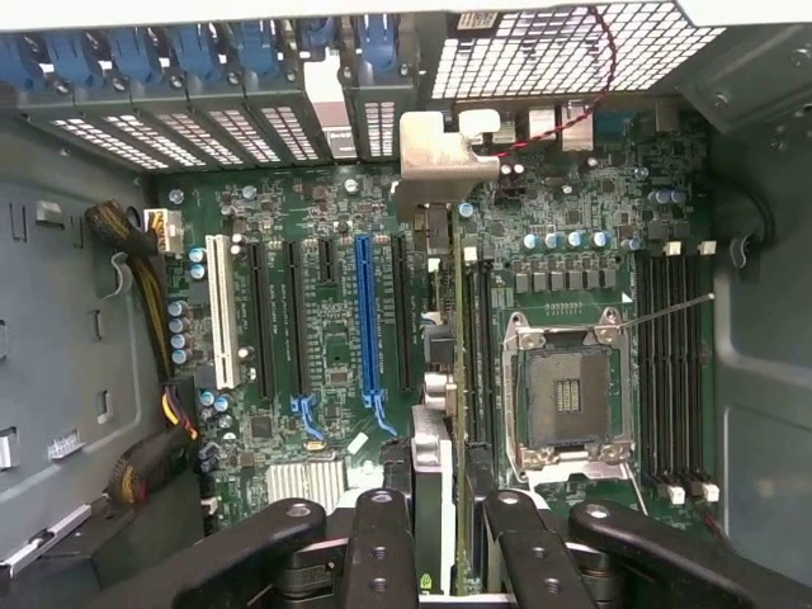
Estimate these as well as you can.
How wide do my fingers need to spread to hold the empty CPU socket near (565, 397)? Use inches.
~2.0 inches

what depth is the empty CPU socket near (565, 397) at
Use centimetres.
~29.6 centimetres

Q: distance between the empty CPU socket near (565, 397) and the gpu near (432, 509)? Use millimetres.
~191 millimetres

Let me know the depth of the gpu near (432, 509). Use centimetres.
~12.7 centimetres

